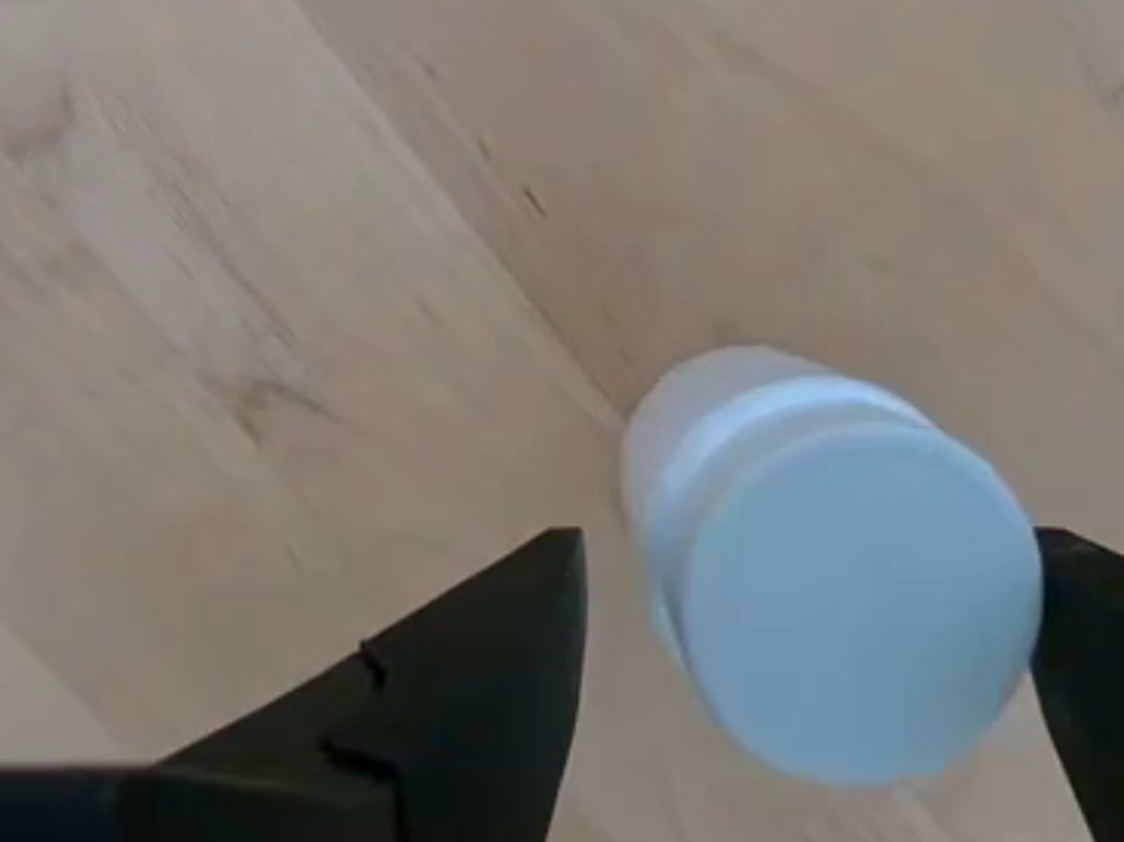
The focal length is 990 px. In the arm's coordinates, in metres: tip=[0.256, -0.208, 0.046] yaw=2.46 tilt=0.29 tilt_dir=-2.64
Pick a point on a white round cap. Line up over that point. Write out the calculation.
White round cap: pixel (859, 589)
Going straight down, the gripper lands at: (798, 562)
Gap right in the picture ≈ 0.002 m
Gap up in the picture ≈ 0.003 m
Picture right, in the arm's axes = (cos(yaw), sin(yaw)) = (cos(2.46), sin(2.46)) = (-0.777, 0.630)
Picture up, in the arm's axes = (-sin(yaw), cos(yaw)) = (-0.630, -0.777)
Move = gap right × picture right + gap up × picture up = 0.002 × (-0.777, 0.630) + 0.003 × (-0.630, -0.777) = (-0.003, -0.001) m
Goal = tip + move = (0.256, -0.208) + (-0.003, -0.001) = (0.253, -0.209) m
Distance to move = √((-0.003)² + (-0.001)²) = 0.003 m
Lined up already (within 0.02 m)? 0.003 < 0.02, so yes
